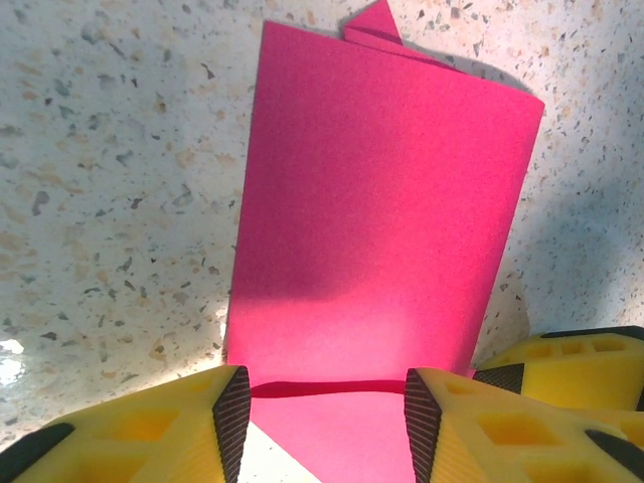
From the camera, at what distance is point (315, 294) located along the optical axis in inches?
4.33

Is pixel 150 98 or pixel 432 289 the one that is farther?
pixel 432 289

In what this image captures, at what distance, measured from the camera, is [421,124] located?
11.0 cm

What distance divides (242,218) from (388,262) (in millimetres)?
47

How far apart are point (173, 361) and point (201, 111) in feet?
0.202

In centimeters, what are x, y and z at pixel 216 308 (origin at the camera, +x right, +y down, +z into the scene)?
(-2.7, 1.7, 10.0)

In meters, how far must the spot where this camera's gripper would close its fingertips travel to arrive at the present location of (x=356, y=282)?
0.032

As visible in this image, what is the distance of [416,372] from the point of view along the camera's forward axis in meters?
0.084

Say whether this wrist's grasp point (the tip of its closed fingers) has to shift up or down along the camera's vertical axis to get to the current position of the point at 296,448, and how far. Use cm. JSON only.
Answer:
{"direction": "down", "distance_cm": 3.1}

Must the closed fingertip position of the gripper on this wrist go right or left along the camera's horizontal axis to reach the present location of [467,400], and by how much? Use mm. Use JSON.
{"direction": "right", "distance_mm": 25}

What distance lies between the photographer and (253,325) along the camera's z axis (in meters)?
0.105

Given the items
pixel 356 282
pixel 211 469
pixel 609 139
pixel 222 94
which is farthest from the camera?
pixel 609 139

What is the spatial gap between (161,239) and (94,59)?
0.125 ft

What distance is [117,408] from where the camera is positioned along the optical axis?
0.068 m

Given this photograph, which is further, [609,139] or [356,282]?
[609,139]

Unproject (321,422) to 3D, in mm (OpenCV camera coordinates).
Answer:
(0, 59, 126)

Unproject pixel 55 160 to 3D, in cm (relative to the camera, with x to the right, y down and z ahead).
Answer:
(-5.2, -1.6, 7.6)

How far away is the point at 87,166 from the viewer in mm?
79

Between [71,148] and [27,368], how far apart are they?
0.049 m

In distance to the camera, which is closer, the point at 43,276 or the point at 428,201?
the point at 43,276

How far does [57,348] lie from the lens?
86mm

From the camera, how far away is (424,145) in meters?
0.112

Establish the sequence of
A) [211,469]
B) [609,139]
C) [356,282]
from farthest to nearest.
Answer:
[609,139], [356,282], [211,469]

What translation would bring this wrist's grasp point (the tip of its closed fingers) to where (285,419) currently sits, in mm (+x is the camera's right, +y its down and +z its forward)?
(-13, 20, 26)

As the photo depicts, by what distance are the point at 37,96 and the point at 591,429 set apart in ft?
0.365

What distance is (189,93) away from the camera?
0.083 metres
